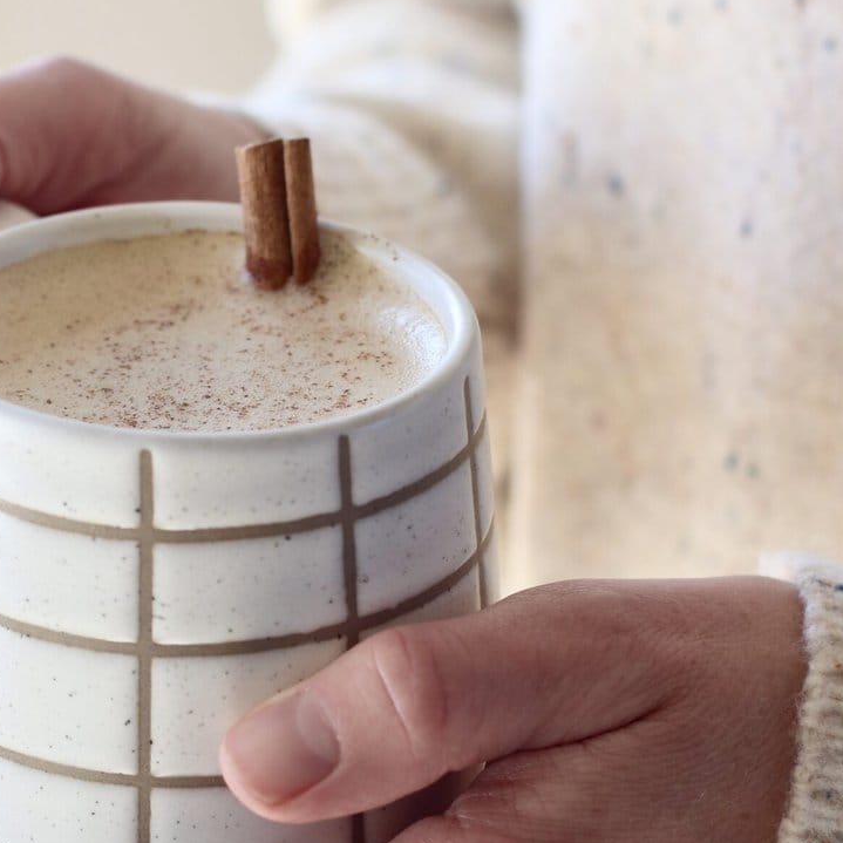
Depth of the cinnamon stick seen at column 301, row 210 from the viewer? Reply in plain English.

The cinnamon stick seen at column 301, row 210 has a depth from the camera of 43.7 centimeters.

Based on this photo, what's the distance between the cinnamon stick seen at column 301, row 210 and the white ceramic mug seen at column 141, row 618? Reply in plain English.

A straight line from the cinnamon stick seen at column 301, row 210 to the white ceramic mug seen at column 141, row 618 would be 8.9 centimeters long.

